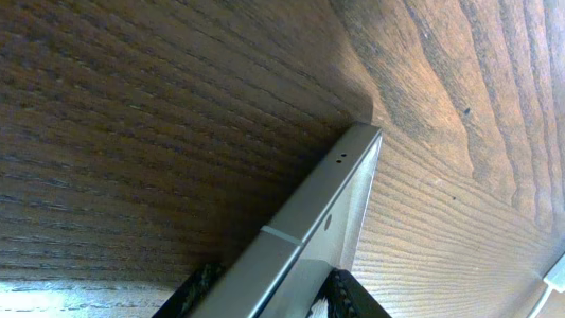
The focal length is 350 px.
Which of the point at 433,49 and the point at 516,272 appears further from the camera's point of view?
the point at 516,272

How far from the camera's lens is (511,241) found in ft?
0.924

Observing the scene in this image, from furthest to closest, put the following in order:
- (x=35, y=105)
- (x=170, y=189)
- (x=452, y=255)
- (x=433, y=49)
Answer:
1. (x=452, y=255)
2. (x=433, y=49)
3. (x=170, y=189)
4. (x=35, y=105)

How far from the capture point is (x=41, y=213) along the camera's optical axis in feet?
0.207

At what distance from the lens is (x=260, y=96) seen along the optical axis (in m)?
0.077

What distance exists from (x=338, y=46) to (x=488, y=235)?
0.703 ft

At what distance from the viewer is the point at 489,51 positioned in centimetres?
12.0

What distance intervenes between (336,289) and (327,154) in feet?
0.114

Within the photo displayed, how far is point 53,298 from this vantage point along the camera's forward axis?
7.3cm

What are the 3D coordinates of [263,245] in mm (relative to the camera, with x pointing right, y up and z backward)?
(-4, -17, -67)

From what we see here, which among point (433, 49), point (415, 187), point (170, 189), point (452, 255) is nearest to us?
point (170, 189)

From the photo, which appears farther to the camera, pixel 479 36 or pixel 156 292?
pixel 479 36

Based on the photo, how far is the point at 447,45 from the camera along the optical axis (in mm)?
105

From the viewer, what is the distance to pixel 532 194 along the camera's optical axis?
0.799 feet

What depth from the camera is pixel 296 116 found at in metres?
0.086

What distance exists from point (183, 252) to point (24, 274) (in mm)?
33

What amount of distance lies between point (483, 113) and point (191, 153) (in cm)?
12.3

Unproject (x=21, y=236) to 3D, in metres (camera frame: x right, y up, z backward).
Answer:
(-0.049, -0.015, -0.063)

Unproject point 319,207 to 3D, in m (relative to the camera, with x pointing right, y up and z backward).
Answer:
(0.008, -0.011, -0.075)

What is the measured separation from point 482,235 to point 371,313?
196 millimetres

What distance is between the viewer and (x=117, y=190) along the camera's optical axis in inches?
2.72

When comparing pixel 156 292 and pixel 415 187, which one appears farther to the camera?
pixel 415 187

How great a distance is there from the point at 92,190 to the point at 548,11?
0.531ft
